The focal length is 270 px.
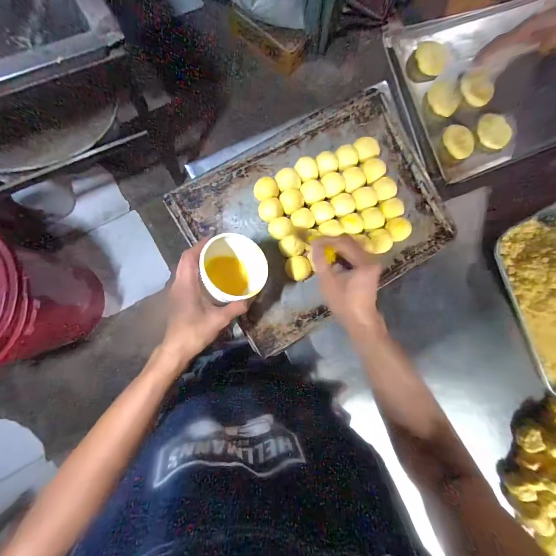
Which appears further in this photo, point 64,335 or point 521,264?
point 64,335

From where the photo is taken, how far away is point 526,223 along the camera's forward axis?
60.2cm

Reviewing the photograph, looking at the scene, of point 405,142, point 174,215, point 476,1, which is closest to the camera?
point 174,215

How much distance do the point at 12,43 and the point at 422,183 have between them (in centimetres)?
98.6

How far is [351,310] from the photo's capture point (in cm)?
36.6

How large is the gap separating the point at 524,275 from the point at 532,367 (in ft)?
0.69

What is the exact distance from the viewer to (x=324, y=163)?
0.51 metres

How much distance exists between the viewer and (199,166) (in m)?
0.50

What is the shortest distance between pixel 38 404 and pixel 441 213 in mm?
1724

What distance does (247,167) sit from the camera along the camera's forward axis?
0.50 metres

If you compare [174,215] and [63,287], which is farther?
[63,287]

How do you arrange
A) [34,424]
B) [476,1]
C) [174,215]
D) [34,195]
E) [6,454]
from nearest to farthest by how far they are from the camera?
[174,215], [476,1], [34,195], [34,424], [6,454]

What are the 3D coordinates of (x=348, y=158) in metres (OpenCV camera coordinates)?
(0.135, -0.227, 0.520)

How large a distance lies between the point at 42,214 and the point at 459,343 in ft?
5.14

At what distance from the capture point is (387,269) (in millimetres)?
538

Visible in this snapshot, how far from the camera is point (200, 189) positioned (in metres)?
0.49

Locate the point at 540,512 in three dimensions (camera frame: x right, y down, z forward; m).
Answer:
(0.540, 0.482, 0.562)

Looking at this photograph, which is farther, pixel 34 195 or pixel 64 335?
pixel 64 335

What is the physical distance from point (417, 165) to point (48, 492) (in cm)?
74.2

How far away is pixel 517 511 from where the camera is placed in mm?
583

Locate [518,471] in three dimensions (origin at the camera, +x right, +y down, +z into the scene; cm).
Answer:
(52.0, 41.8, 59.1)

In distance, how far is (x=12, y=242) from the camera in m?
1.09

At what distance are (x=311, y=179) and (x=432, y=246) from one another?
0.28m
